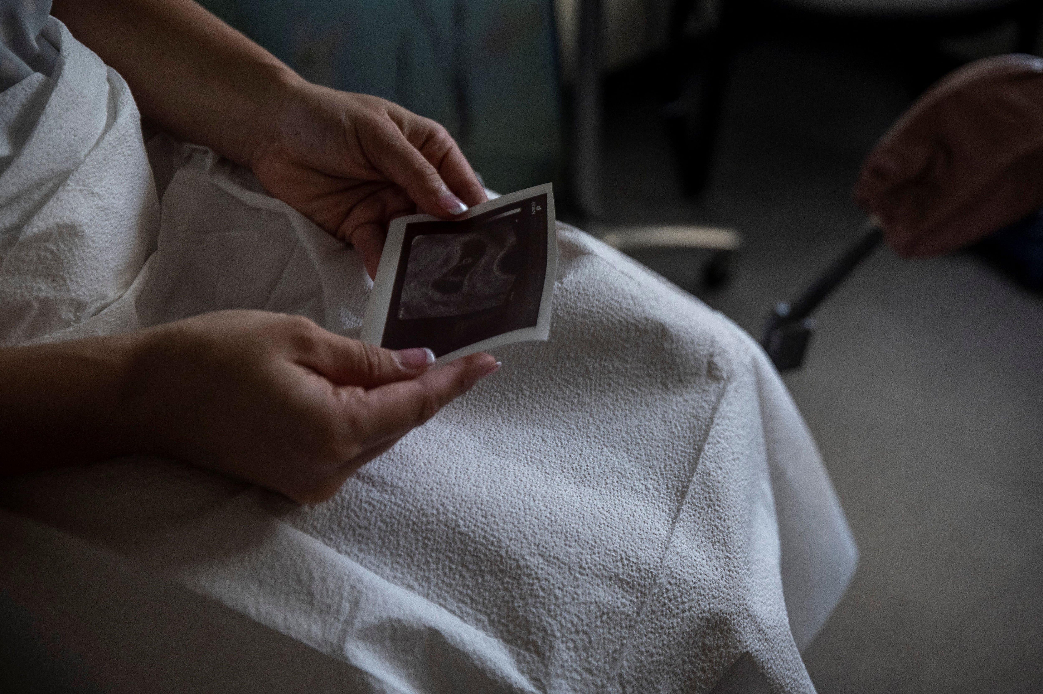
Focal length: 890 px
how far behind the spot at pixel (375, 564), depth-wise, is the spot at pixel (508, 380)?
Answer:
0.060 m
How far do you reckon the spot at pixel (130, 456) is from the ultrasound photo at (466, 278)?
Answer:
0.152 m
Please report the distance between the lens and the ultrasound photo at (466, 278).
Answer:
0.389 m
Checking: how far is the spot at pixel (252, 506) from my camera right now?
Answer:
0.322 m
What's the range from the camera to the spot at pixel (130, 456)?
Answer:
0.325 m
